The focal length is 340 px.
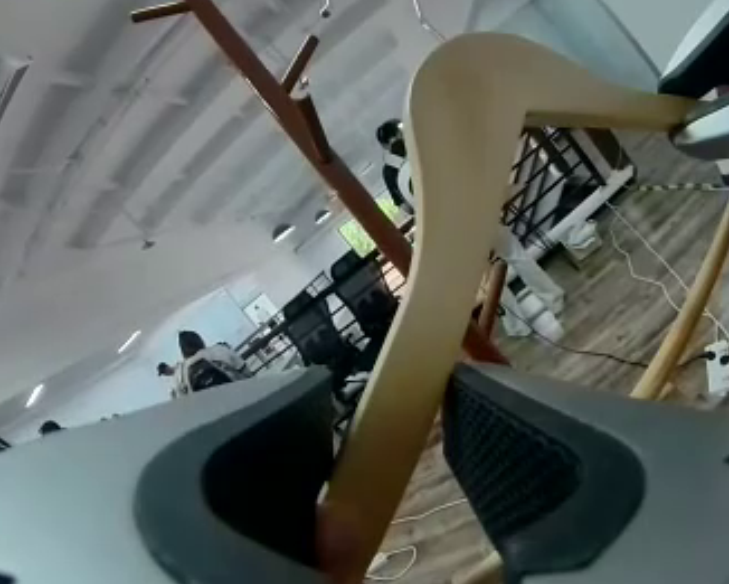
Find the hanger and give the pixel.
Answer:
(430, 292)

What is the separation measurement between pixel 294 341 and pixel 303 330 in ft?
0.428

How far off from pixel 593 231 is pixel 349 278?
1.978 metres

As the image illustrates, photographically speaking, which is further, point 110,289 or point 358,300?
point 110,289

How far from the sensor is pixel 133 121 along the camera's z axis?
2.802 m

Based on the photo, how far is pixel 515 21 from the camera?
149.55 inches

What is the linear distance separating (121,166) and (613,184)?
16.930 feet

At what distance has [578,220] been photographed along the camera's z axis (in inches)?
98.73

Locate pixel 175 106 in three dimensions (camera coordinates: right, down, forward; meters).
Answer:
(-2.114, -1.924, 3.040)

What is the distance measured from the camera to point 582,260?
7.350 ft

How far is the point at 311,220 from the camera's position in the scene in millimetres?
5485

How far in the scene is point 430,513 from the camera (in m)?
1.572

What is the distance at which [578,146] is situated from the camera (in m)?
2.449

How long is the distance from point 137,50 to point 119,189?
2220 mm

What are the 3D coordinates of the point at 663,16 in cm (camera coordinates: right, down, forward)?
(148.3, -124.3, 93.3)

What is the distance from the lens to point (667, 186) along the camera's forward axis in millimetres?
1906

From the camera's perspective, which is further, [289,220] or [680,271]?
[289,220]
